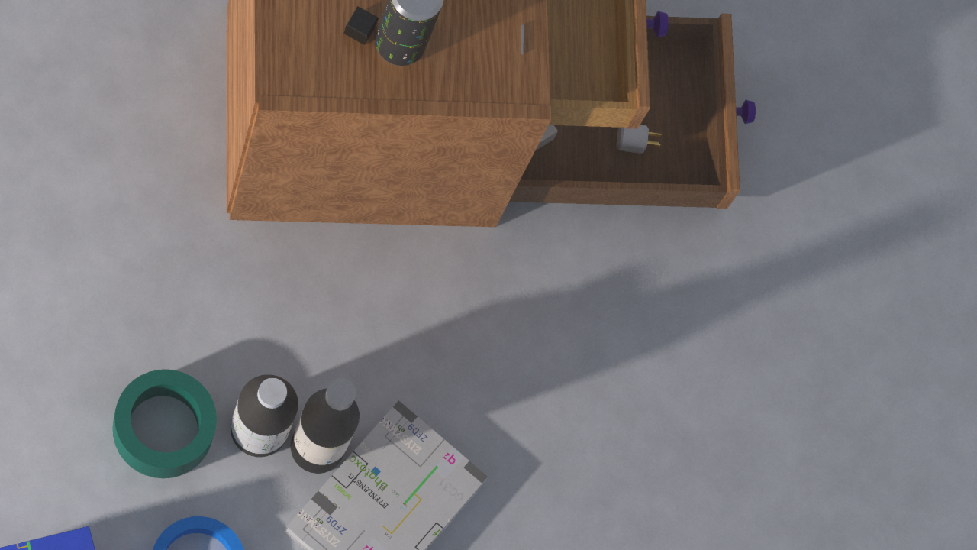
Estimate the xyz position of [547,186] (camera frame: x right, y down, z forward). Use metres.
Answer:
(0.066, -0.099, 3.608)

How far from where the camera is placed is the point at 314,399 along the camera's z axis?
3.40 m

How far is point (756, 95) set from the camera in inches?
148.01

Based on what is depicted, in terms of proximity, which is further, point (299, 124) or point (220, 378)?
point (220, 378)

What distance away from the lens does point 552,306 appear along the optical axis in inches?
143.41

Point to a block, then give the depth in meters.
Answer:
[361, 25], 3.293 meters

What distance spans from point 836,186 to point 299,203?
64.0 centimetres

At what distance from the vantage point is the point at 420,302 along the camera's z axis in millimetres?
3619

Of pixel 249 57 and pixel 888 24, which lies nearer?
pixel 249 57

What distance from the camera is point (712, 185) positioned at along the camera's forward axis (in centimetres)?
364.0

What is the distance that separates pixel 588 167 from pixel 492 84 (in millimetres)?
379

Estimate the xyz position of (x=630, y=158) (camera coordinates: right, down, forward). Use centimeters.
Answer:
(16.2, -13.3, 369.1)

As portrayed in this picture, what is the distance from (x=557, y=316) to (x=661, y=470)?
0.689 feet

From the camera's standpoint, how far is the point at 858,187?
3.75m

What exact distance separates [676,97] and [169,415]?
698mm

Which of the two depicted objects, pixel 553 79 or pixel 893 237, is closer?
pixel 553 79

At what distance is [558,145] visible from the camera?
12.079 feet

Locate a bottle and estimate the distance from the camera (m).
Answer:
[326, 427], 3.391 m

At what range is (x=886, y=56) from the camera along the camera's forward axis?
380.1 cm
